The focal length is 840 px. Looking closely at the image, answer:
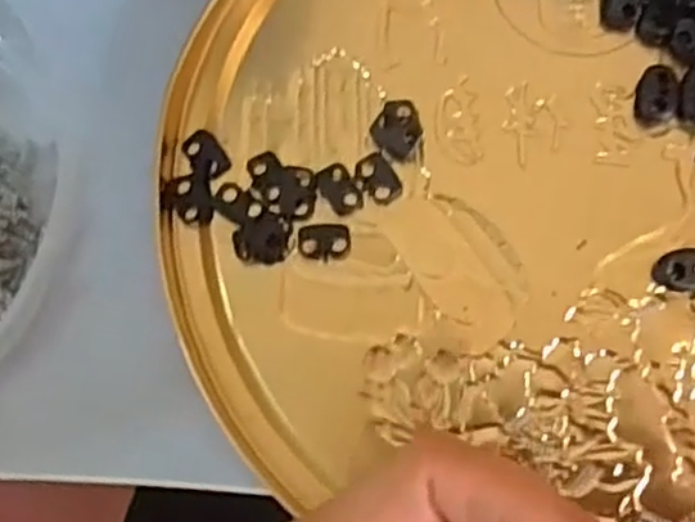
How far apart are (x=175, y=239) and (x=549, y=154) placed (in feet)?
0.450

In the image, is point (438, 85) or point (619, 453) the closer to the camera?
point (619, 453)

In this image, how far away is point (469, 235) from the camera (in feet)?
0.988

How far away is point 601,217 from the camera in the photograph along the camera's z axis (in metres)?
0.298

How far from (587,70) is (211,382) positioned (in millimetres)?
176

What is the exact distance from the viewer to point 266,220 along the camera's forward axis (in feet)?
0.993

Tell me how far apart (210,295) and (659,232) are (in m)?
0.161

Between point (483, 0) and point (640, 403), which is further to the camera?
point (483, 0)

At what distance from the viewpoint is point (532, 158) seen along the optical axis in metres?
0.305

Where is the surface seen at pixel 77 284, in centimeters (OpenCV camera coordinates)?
(-9.3, 0.8, 30.5)

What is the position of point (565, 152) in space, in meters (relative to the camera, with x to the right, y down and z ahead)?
(0.080, -0.040, 0.304)

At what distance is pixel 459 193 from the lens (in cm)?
30.4

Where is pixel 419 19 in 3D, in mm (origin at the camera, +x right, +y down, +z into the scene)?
(27, -91, 317)

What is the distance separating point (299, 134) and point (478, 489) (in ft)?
0.555

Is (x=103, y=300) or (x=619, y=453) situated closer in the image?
(x=619, y=453)

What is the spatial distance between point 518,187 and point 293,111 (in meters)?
0.087

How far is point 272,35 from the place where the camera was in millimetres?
319

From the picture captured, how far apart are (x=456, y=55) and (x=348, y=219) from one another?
0.244 ft

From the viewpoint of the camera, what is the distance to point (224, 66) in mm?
316

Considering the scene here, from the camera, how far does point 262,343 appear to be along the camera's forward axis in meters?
0.297

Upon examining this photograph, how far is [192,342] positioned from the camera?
29.1 centimetres
